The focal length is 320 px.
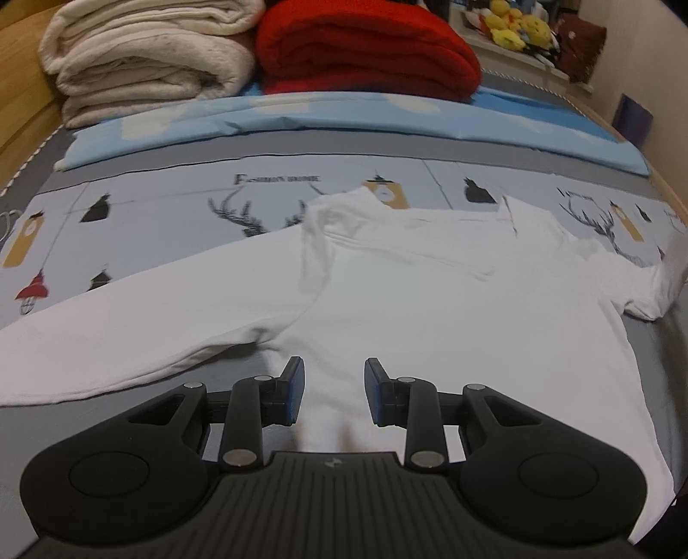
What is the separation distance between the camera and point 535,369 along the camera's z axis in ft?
0.971

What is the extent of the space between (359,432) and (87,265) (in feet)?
1.305

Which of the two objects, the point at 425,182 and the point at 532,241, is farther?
the point at 425,182

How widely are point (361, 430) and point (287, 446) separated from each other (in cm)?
6.6

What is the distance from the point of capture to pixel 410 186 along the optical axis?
47.3cm

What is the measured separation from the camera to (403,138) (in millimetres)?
571

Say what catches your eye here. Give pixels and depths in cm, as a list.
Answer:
- folded fluffy cream blanket (145,56): 48.6 cm
- thick red blanket (366,47): 57.6 cm
- bed (171,214): 40.2 cm

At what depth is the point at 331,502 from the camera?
49 millimetres

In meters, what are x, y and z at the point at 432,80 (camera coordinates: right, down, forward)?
(0.246, -0.528, 0.670)

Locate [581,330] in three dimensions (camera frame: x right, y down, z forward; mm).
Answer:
(322, 57, 328)

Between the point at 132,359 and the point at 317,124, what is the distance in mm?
510

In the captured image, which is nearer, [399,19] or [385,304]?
[385,304]

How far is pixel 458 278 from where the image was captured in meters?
0.369

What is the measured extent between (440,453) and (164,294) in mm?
343

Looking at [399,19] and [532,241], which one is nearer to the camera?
[532,241]

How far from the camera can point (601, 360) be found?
304 millimetres

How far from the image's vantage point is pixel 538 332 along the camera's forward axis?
0.325 meters

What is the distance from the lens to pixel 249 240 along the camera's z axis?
38.2 centimetres
